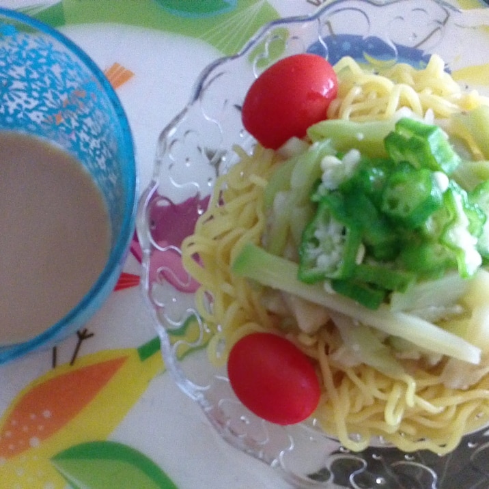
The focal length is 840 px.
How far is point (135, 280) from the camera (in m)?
0.273
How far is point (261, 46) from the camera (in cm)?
27.2
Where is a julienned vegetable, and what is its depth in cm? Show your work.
Location: (349, 306)
Endpoints: (236, 257), (478, 358)
Size in pixels = √((478 − 236)² + (358 − 257)²) = 262 px
Physical size ≈ 7.0 cm
Depth = focal length × physical size / size in pixels = 840 × 7.0 / 262 = 22.4 cm
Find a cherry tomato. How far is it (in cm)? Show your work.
Location: (289, 99)
Endpoints: (250, 133), (328, 63)
Size in pixels = √((328 − 250)² + (133 − 63)²) = 105 px
Physical size ≈ 3.1 cm
Depth = focal length × physical size / size in pixels = 840 × 3.1 / 105 = 24.8 cm
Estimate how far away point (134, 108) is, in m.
0.295
